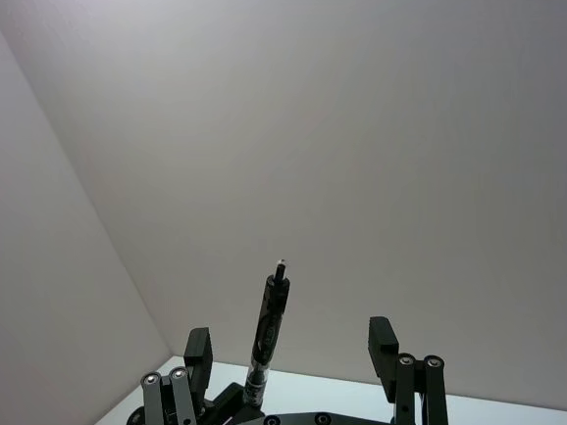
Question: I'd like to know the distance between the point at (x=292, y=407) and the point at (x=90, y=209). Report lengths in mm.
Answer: around 592 mm

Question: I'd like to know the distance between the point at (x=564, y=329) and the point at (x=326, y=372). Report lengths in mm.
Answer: around 377 mm

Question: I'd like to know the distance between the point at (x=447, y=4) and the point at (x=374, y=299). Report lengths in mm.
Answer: around 372 mm

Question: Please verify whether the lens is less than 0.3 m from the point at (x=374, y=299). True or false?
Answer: false

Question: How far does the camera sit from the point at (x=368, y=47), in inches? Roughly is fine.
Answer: around 16 in

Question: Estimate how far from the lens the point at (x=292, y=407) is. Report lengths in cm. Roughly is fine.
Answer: around 64 cm

